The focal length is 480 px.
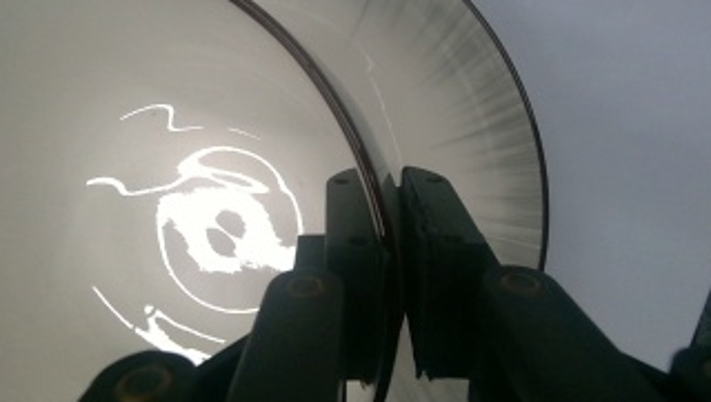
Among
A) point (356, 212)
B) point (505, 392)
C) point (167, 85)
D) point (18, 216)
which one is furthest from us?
point (18, 216)

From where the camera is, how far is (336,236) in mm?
79

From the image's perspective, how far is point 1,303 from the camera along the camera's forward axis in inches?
5.81

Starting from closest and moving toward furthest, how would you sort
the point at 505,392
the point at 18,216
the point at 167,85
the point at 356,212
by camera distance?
the point at 505,392 → the point at 356,212 → the point at 167,85 → the point at 18,216

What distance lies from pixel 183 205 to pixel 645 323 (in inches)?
5.84

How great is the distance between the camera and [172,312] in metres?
0.155

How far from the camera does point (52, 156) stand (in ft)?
0.468

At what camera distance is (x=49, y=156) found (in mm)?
142

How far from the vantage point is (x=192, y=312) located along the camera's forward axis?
153 millimetres

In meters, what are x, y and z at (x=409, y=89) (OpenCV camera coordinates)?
(0.016, -0.034, 0.145)

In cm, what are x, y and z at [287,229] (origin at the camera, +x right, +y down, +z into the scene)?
(-2.0, 0.8, 13.9)

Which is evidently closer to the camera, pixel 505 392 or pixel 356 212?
pixel 505 392

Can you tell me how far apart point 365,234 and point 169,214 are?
90 millimetres

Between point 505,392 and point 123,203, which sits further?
point 123,203

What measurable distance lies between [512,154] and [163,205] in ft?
0.343

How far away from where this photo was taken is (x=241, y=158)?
136 mm

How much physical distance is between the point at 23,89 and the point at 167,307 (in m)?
0.076

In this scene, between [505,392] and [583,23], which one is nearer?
[505,392]

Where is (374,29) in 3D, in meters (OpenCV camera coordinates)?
(0.006, -0.051, 0.142)

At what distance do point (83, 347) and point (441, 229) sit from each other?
0.134 meters

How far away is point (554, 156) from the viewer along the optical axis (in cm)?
15.5

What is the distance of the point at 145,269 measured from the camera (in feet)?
0.507

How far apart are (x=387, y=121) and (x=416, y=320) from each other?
82mm
